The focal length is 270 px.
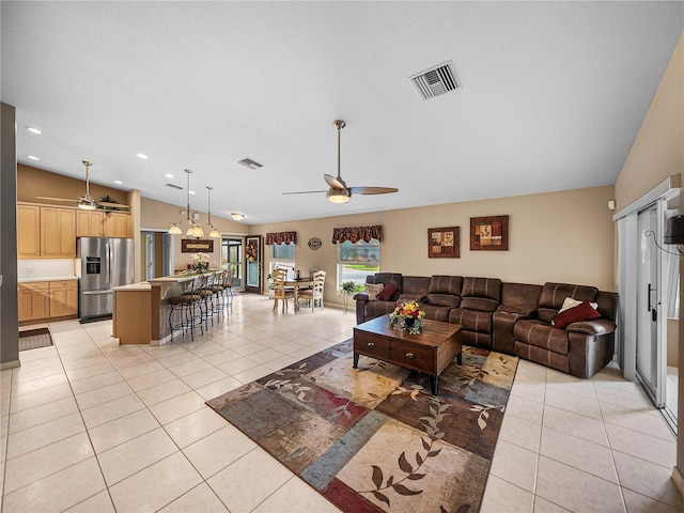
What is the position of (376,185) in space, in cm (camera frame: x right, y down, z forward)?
(61, -124, 464)

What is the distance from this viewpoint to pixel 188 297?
4.52m

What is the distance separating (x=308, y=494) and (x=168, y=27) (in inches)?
129

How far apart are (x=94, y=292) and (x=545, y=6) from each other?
8.02 m

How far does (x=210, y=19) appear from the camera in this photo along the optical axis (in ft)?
5.93

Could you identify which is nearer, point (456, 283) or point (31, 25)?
point (31, 25)

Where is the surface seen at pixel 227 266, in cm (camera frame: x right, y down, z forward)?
(-408, 36, 946)

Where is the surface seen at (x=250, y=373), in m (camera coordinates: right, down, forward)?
(-1.13, 1.44, 3.29)

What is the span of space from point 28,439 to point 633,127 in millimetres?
5995

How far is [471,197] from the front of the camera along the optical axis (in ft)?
16.4

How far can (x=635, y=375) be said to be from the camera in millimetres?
3076

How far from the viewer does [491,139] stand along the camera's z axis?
2.97m

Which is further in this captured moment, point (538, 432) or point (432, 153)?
point (432, 153)

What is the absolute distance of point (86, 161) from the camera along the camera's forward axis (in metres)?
4.90

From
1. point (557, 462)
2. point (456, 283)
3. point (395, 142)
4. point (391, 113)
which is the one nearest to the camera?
point (557, 462)

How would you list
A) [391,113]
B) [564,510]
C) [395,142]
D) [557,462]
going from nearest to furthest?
[564,510] < [557,462] < [391,113] < [395,142]

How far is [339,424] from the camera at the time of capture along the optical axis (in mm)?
2318

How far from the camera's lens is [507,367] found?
3.47m

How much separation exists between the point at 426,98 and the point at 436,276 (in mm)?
3758

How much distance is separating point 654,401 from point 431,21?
12.8 ft

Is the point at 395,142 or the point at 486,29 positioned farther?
the point at 395,142

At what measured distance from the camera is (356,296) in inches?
223

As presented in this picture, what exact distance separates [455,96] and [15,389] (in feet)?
17.4
